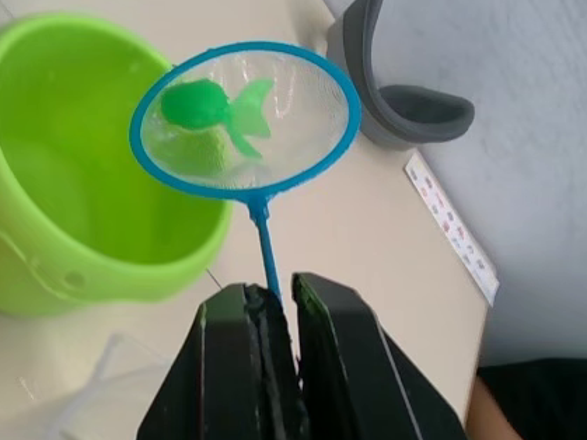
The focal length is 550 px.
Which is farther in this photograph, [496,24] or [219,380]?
[496,24]

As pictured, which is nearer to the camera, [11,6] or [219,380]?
[219,380]

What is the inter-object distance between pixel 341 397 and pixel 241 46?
6.20 inches

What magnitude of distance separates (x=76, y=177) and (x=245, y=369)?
0.812ft

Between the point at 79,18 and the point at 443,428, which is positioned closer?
the point at 443,428

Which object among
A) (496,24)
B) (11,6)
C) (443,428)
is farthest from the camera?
(496,24)

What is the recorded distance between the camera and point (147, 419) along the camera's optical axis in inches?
2.42

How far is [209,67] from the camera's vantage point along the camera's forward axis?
0.190 meters

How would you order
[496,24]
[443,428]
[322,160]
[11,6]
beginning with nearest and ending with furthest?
[443,428], [322,160], [11,6], [496,24]

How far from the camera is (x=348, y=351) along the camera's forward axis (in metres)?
0.067

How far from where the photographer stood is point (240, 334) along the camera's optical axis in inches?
2.76

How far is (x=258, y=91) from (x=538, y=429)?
70.5 cm

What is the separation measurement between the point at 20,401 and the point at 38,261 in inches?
3.62

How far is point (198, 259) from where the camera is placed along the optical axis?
219mm

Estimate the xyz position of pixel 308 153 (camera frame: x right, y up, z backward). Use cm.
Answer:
(0.4, 2.1, -17.6)

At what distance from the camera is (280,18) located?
0.541 metres

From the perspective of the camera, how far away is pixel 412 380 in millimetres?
65

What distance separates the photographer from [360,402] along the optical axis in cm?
6.0

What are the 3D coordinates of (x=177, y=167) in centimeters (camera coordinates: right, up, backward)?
(-3.8, 1.7, -17.8)

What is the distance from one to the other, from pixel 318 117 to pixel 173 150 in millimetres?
49

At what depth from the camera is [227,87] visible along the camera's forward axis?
18.7 centimetres

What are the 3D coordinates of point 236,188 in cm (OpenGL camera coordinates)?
(-1.8, 1.0, -17.0)

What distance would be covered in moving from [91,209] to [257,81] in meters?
0.138
